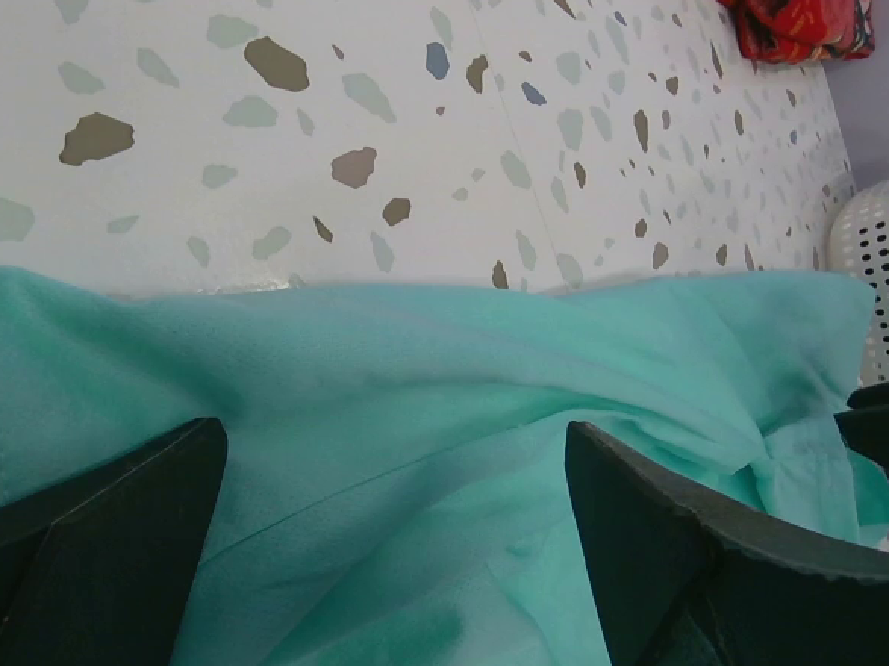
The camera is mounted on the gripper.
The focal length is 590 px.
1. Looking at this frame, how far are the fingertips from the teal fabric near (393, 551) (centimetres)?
4.7 cm
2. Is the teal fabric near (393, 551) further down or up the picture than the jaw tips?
down
